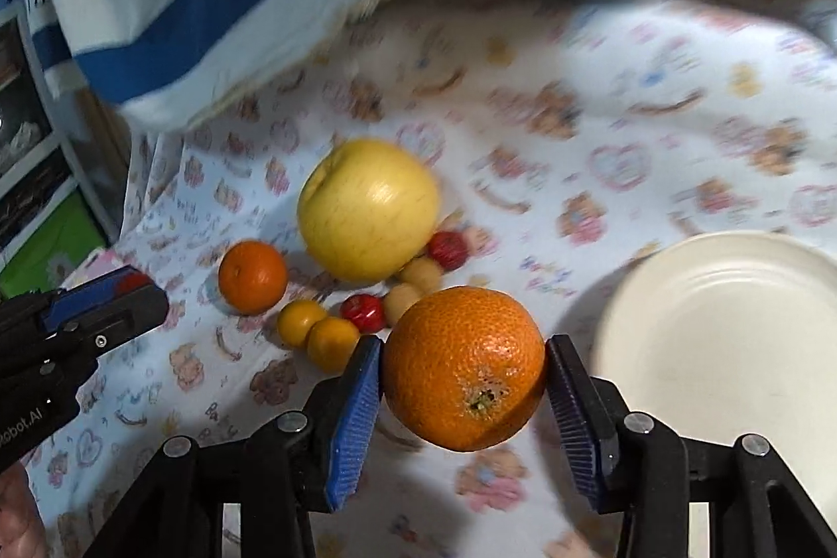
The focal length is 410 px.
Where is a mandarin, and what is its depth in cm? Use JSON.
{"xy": [463, 364], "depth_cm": 9.9}
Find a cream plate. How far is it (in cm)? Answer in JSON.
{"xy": [731, 334], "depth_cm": 17.6}
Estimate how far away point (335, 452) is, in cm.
7.0
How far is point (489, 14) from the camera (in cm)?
19.8
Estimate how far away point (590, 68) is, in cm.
18.9
